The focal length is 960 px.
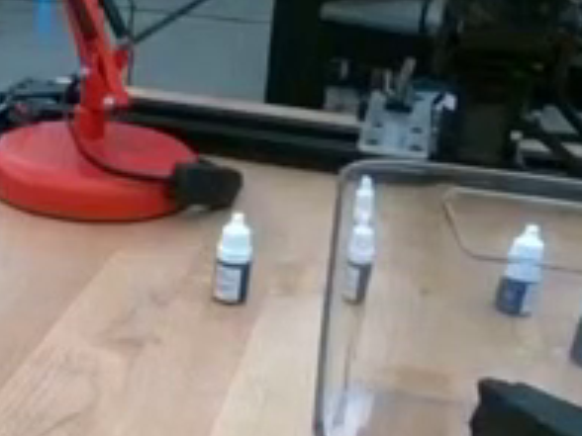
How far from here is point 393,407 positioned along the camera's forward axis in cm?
45.1

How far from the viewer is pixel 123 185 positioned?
0.604 m

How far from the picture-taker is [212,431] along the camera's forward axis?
0.408 m

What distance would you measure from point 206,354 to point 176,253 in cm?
11.5

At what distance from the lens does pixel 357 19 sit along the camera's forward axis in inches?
41.20

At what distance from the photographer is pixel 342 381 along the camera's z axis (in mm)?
464

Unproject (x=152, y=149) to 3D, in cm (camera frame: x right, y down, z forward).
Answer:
(-9.5, -4.7, 65.5)

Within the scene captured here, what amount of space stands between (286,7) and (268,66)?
71 mm

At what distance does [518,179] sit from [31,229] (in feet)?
1.118

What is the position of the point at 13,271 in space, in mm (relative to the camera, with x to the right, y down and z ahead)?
(-154, 30, 519)

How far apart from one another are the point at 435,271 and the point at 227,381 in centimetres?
19.1

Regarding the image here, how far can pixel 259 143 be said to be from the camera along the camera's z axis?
0.752 meters

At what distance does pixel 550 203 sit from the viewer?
723mm

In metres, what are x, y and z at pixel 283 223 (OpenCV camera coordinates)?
(-0.008, 0.004, 0.633)

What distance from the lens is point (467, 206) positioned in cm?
70.9

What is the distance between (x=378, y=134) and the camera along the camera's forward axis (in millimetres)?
772
